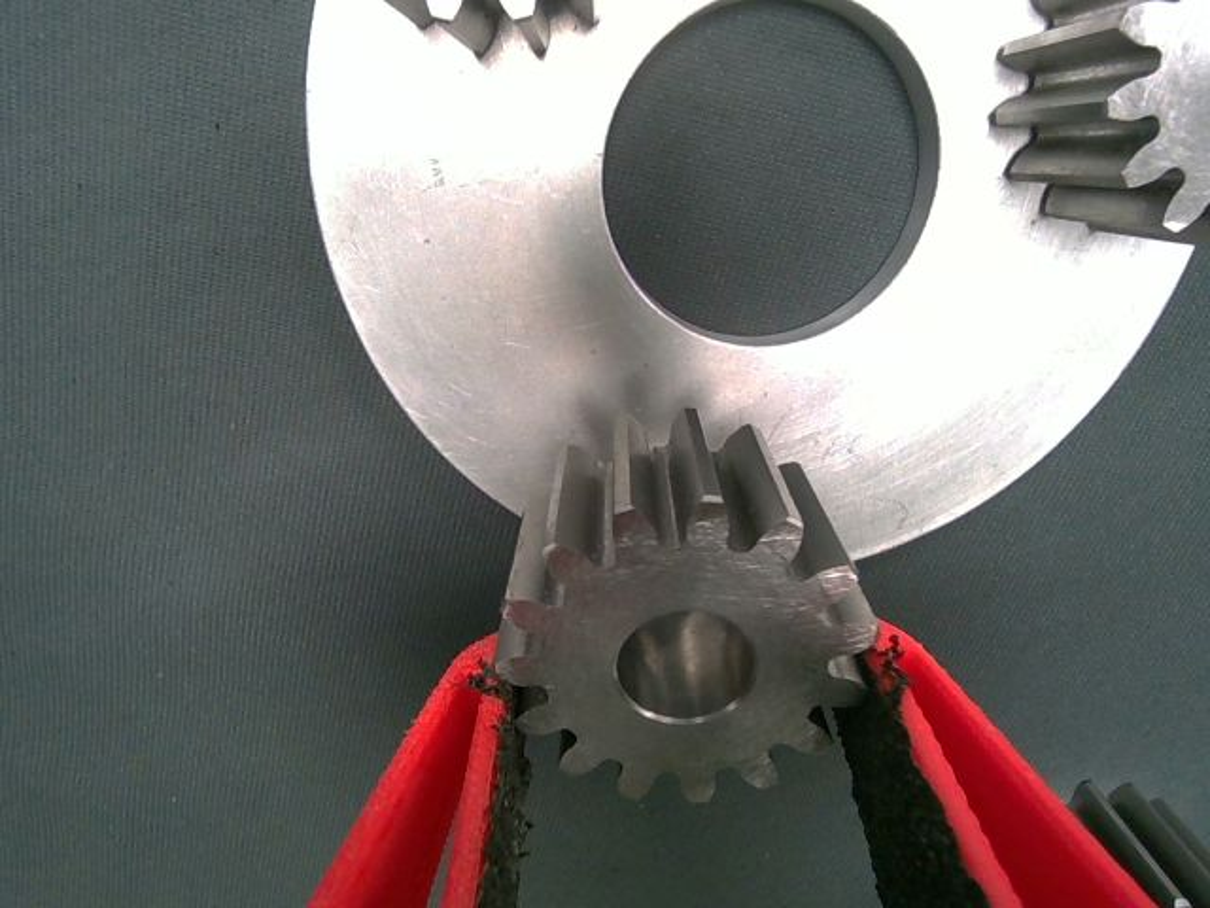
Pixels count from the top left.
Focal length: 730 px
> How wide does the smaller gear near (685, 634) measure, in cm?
4
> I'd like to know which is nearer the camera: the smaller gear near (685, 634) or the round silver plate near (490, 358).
smaller gear
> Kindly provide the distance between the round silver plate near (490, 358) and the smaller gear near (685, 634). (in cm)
6
